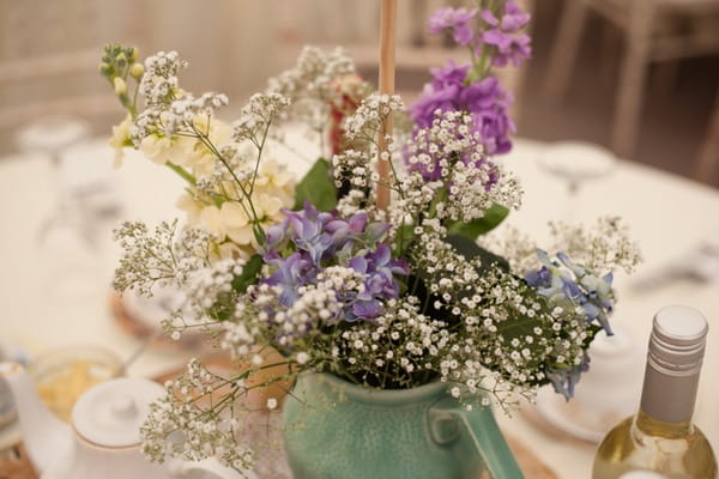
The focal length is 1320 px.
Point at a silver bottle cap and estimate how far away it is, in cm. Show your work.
Location: (677, 340)
Opposite edges: (672, 375), (683, 307)
Size in pixels = √((683 − 672)² + (375 − 307)²) = 69 px
Actual size ≈ 4.1 cm
Depth = focal length × actual size / size in pixels = 1320 × 4.1 / 69 = 78.4 cm
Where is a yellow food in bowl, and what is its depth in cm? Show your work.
Location: (67, 387)
Opposite edges: (46, 405), (96, 364)
Size in pixels = √((96 − 46)² + (405 − 364)²) = 65 px
Actual size ≈ 5.5 cm
Depth = focal length × actual size / size in pixels = 1320 × 5.5 / 65 = 111.7 cm
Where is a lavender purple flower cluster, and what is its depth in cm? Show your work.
Location: (330, 249)
Opposite edges: (267, 236), (398, 285)
Size in pixels = √((398 − 267)² + (285 − 236)²) = 140 px
Actual size ≈ 8.3 cm
Depth = focal length × actual size / size in pixels = 1320 × 8.3 / 140 = 78.3 cm
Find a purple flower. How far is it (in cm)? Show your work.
Location: (467, 101)
Opposite edges: (424, 85), (514, 128)
Size in pixels = √((514 − 424)² + (128 − 85)²) = 100 px
Actual size ≈ 6.9 cm
Depth = focal length × actual size / size in pixels = 1320 × 6.9 / 100 = 91.1 cm
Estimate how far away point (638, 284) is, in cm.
126.6
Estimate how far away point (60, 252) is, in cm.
139.5
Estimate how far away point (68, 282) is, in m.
1.318
